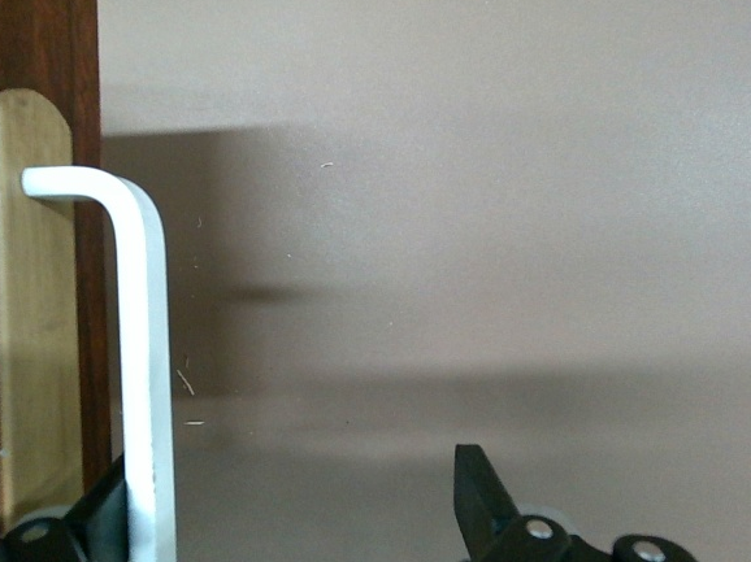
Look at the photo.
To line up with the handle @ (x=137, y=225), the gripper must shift left.
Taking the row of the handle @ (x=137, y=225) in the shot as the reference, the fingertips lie below it.
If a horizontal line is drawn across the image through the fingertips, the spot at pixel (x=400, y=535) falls below it.
